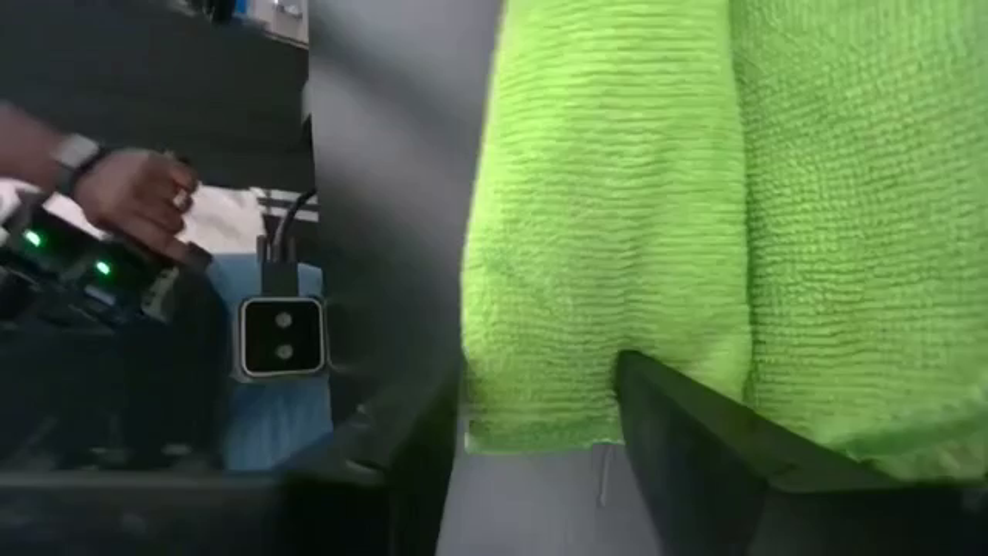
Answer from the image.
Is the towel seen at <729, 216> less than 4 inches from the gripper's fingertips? Yes.
